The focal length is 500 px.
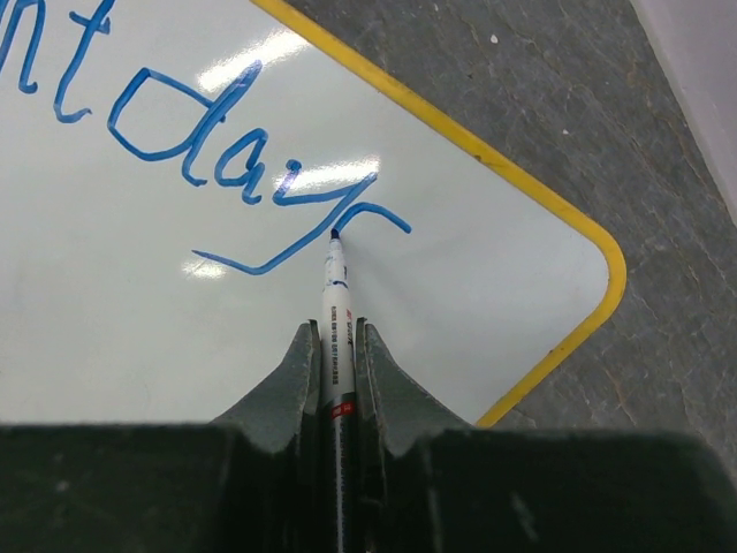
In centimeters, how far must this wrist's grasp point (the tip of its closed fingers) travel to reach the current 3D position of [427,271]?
5.8

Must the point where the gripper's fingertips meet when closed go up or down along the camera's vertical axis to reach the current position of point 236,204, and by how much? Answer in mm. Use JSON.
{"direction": "up", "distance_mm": 46}

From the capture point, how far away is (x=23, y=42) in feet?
0.587

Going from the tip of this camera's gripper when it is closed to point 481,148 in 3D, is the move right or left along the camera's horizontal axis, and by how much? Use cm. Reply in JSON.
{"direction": "right", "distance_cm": 4.7}

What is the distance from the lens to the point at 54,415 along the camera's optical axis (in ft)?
0.842

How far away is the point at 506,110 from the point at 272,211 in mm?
290

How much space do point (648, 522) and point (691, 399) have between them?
47.5cm

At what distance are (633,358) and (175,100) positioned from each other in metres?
0.394

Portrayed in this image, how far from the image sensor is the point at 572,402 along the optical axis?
1.301ft

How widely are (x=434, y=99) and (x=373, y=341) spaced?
324mm

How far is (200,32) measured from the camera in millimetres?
170

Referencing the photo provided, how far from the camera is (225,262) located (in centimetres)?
20.5

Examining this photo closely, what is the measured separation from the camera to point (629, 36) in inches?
17.97

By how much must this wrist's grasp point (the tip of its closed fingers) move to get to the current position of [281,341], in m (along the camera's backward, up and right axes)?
(-0.067, -0.011, -0.030)

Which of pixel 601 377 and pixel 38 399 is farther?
pixel 601 377

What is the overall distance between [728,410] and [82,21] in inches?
20.63

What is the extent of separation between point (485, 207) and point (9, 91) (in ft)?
0.619

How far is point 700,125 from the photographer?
0.463 meters

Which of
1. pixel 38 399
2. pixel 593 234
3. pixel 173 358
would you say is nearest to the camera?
pixel 593 234

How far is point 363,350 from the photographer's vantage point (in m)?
0.112

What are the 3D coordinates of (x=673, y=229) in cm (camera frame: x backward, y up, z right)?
(-44.0, 4.0, 26.3)

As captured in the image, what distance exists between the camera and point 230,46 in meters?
0.170

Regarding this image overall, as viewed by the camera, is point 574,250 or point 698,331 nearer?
point 574,250

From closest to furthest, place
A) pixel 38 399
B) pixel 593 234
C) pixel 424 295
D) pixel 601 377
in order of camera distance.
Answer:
pixel 593 234 → pixel 424 295 → pixel 38 399 → pixel 601 377

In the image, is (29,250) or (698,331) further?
(698,331)

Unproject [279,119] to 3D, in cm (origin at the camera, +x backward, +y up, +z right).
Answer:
(-17.8, 5.6, -3.2)

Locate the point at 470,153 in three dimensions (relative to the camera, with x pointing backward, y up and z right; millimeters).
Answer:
(-174, 42, 35)
